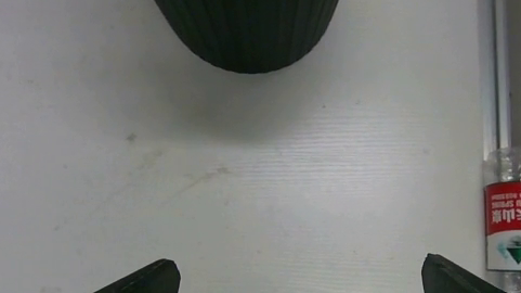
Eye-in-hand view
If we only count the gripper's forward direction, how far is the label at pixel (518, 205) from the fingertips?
7.6 in

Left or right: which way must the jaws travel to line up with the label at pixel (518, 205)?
right

